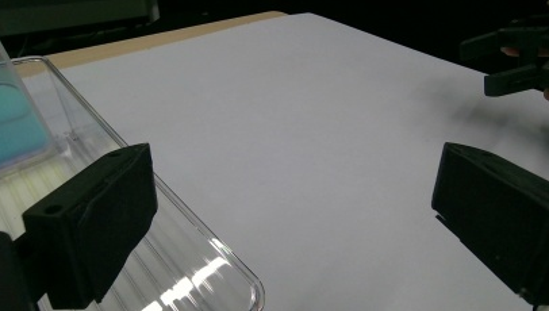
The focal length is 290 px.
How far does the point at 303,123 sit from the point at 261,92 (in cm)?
7.7

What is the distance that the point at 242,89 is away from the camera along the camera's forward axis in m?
0.370

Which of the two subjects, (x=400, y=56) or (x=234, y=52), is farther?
(x=400, y=56)

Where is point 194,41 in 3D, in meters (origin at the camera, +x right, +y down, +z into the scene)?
(-0.128, -0.183, 0.467)

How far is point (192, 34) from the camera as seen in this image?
0.541 meters

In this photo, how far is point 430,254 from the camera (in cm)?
21.9

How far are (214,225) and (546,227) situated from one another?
0.625 feet

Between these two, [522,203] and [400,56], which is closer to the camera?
[522,203]

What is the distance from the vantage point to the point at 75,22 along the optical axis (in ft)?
4.698

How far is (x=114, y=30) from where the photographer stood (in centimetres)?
194.9

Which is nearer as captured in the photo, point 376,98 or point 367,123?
point 367,123

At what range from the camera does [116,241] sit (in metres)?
0.072

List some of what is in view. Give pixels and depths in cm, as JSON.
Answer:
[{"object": "blue block", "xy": [12, 125], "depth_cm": 22.8}]

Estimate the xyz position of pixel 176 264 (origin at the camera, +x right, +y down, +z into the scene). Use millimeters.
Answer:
(-64, 71, 192)

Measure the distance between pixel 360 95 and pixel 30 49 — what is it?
1.977 metres

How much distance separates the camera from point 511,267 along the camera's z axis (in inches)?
2.68

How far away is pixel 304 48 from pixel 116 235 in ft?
1.576

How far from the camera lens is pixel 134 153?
85 mm
